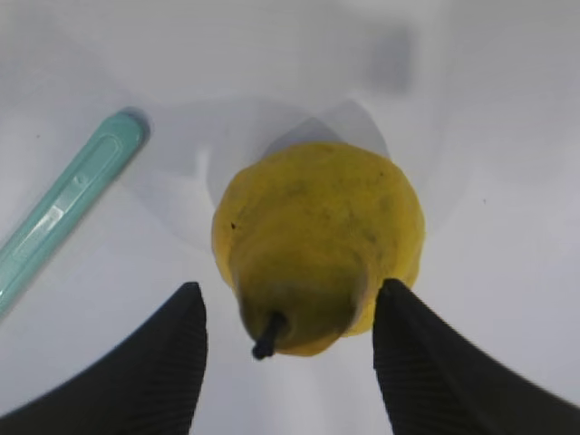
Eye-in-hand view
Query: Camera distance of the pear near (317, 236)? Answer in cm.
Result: About 12.3 cm.
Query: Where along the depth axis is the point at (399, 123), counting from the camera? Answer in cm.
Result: About 18.3 cm.
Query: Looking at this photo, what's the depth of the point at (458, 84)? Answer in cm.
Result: About 17.9 cm.
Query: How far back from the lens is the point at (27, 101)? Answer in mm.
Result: About 170 mm.
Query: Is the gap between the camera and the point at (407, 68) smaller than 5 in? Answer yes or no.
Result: No.
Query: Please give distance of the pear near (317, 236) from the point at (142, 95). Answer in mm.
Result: About 96 mm.
